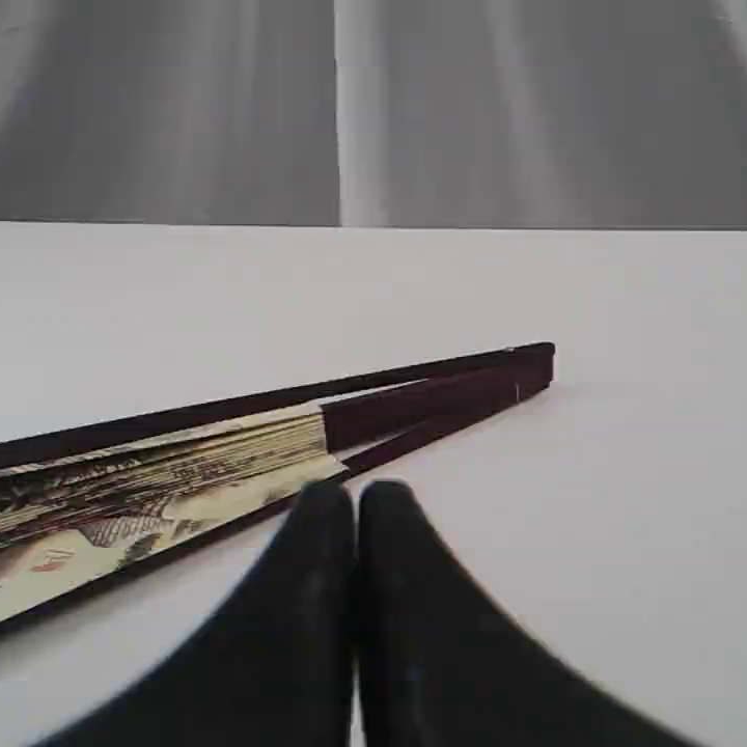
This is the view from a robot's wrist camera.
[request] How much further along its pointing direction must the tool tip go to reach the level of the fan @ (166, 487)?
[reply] 11.1 in
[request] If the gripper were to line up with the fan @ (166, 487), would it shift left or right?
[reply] Left
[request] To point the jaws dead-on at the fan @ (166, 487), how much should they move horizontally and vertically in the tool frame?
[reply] 3.3 in to the left, 5.9 in down
